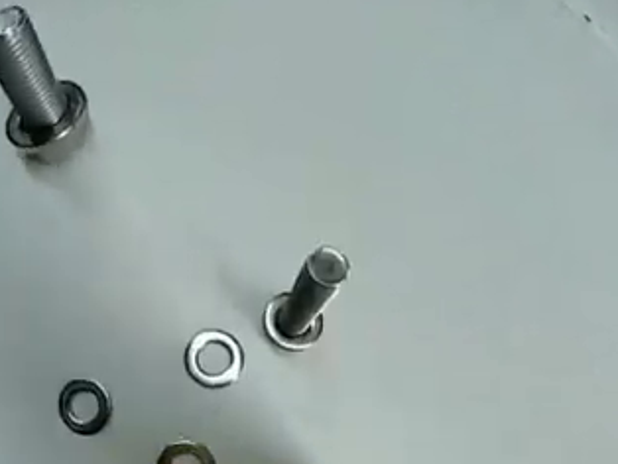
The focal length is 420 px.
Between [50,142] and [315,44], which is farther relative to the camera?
[315,44]

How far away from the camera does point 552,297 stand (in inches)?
6.51

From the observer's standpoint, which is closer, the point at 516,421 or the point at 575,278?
the point at 516,421

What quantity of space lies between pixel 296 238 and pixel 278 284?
19 mm

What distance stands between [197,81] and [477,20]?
0.648 ft

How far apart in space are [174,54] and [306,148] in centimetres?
8.2

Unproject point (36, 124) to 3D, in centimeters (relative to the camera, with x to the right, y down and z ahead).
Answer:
(-10.2, -4.7, 13.3)

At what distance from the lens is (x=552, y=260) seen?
174 millimetres

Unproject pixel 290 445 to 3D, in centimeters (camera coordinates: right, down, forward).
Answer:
(-0.5, 6.8, 12.2)

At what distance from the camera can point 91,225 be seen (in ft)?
0.459

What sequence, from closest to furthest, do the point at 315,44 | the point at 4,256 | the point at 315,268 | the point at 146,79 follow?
1. the point at 315,268
2. the point at 4,256
3. the point at 146,79
4. the point at 315,44

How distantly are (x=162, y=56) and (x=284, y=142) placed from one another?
0.254 feet

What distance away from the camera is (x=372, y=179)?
169mm

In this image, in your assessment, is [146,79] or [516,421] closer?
[516,421]

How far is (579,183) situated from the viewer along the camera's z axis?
0.201 m

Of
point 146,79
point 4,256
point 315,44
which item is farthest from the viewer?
point 315,44

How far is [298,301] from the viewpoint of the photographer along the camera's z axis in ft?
0.346

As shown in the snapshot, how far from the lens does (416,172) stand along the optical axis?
0.175m

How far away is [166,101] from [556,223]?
0.626 feet

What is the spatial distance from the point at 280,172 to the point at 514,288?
109mm

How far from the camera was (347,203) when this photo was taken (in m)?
0.162

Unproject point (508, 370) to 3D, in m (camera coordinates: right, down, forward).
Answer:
(0.082, 0.051, 0.147)

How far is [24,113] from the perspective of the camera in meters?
0.127
